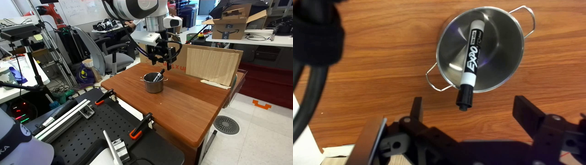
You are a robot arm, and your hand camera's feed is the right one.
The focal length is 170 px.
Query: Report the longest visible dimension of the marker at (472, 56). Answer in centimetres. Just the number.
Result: 11.8
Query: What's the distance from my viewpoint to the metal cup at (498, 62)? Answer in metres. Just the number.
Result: 0.228
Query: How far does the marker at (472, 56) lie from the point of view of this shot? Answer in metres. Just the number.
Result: 0.208
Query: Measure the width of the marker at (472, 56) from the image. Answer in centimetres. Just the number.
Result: 1.6
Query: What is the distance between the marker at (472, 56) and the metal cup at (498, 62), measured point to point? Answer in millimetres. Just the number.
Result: 44
